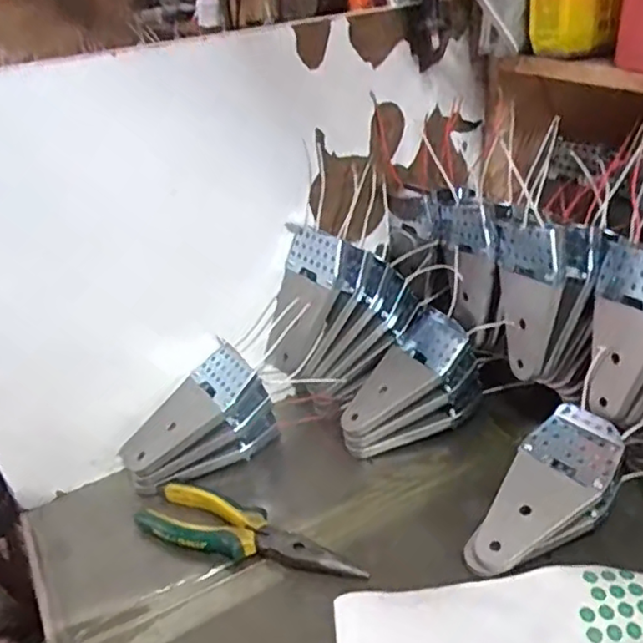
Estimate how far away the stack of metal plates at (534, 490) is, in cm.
48.9
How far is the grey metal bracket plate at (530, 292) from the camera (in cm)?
52.4
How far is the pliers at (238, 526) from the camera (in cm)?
50.4
